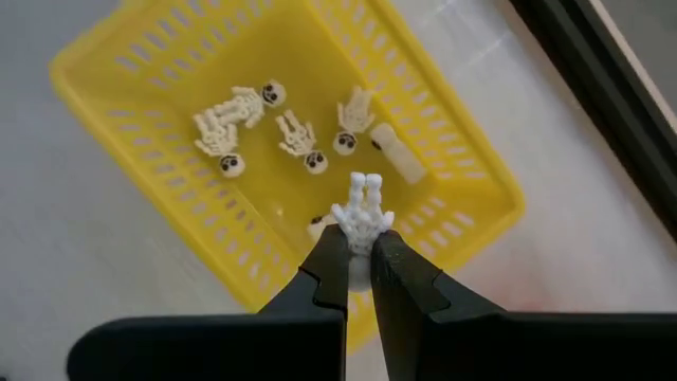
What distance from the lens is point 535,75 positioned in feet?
0.63

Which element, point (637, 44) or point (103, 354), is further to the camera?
point (637, 44)

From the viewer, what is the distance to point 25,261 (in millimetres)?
178

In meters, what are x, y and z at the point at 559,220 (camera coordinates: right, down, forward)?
(0.131, 0.018, 0.202)

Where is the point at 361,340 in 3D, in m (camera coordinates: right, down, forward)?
(0.010, 0.061, 0.139)

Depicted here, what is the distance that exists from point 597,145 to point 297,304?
215 mm

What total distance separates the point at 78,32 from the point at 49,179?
0.248ft

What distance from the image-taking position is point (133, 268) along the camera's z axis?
0.18 meters

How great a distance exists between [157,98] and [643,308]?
12.03 inches

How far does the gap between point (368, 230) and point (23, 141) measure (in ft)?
0.61

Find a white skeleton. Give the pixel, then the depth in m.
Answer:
(362, 215), 0.105 m

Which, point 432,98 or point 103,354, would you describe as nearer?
point 103,354

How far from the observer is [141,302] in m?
0.19

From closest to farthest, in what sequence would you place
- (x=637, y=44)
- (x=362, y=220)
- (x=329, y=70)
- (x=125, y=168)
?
(x=362, y=220)
(x=125, y=168)
(x=329, y=70)
(x=637, y=44)

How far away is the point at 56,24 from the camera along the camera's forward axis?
16.8 centimetres

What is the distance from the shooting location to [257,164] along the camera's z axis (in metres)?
0.18

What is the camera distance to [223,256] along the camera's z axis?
137 mm

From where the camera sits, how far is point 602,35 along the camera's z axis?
17.6 centimetres
